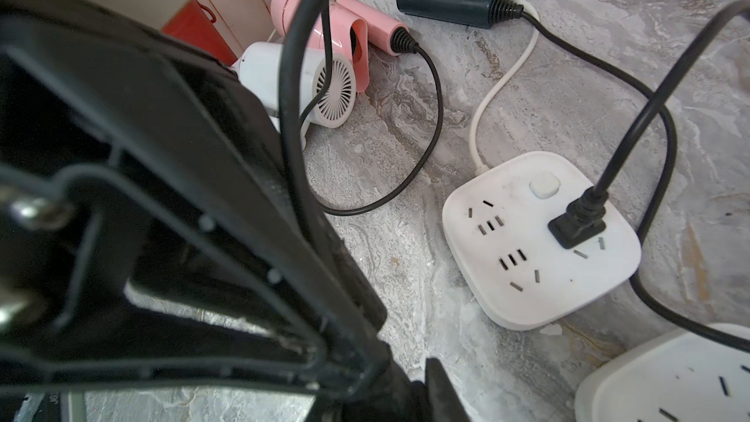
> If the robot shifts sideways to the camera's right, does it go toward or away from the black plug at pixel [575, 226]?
toward
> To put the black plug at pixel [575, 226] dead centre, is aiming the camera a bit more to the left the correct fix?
no
